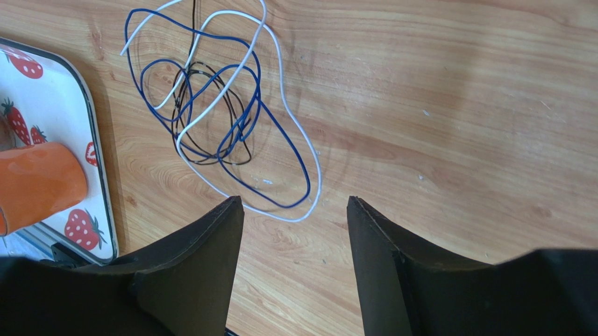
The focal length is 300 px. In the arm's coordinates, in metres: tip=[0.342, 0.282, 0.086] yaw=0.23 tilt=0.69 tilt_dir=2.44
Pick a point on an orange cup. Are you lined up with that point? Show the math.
Orange cup: pixel (42, 175)
Spot straight below the gripper: (339, 160)
Offset right in the image ≈ -0.324 m
Offset up in the image ≈ -0.049 m
Image right, in the arm's axes = (cos(yaw), sin(yaw)) = (cos(0.23), sin(0.23)) = (0.974, 0.228)
Image up, in the arm's axes = (-sin(yaw), cos(yaw)) = (-0.228, 0.974)
Move = offset right · image right + offset up · image up = -0.324 · (0.974, 0.228) + (-0.049) · (-0.228, 0.974) = (-0.304, -0.122) m
Target = tip + move = (0.342, 0.282) + (-0.304, -0.122) = (0.038, 0.160) m
Distance to move = √((-0.304)² + (-0.122)²) = 0.328 m
Lined up (within 0.02 m)? 0.328 ≥ 0.02, so no
